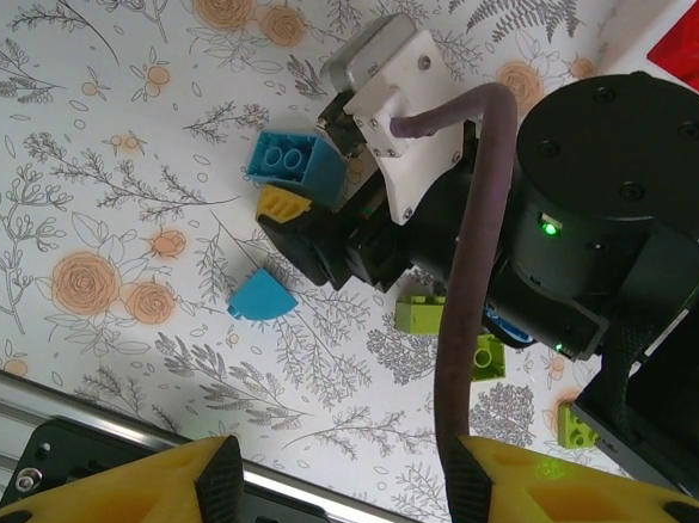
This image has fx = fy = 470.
(1) In gripper coordinates, how is the blue lego at (298, 161) offset from the fingertips? Measure in mm.
Solution: Left 27 mm, up 15 mm and forward 229 mm
(2) Looking at the gripper, is the green brick at (574, 435) off to its left or its right?
Solution: Right
(3) How far ahead, along the approach direction, is the green brick at (574, 435) from the gripper fingers? Measure in mm.
Solution: 193 mm
